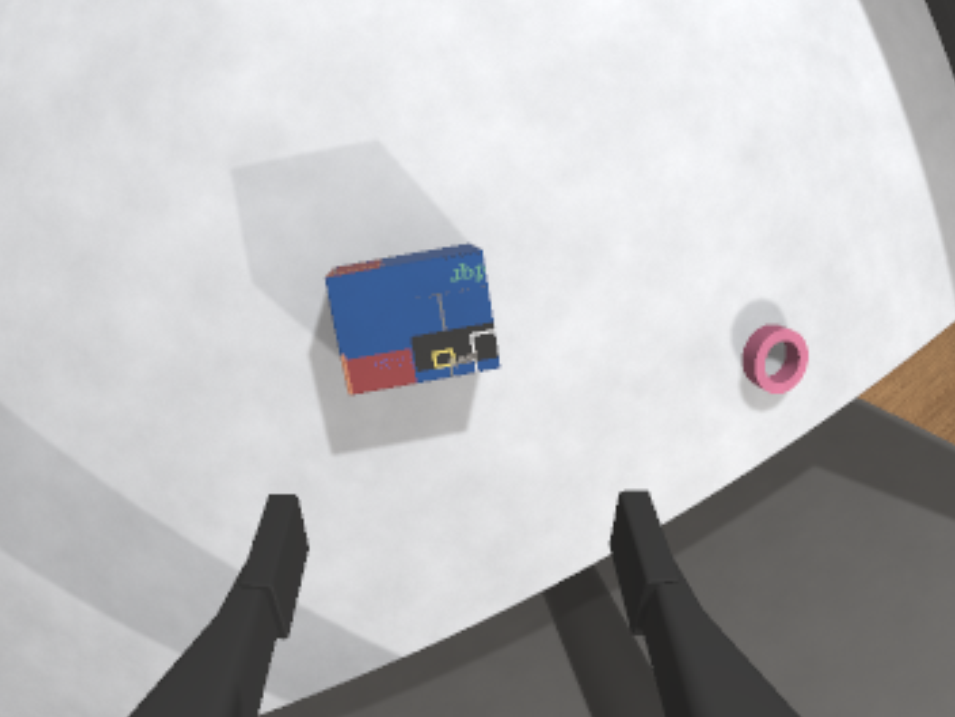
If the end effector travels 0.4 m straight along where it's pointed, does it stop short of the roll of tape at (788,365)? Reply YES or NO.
NO.

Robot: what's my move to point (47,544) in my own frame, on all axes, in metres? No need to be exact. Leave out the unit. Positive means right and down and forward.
(-0.32, 0.22, 0.18)

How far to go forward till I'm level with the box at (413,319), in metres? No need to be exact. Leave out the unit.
0.20

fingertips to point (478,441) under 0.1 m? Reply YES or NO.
NO.

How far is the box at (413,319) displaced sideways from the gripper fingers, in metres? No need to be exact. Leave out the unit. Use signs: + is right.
-0.02

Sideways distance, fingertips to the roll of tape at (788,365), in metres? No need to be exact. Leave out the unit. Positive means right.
0.25

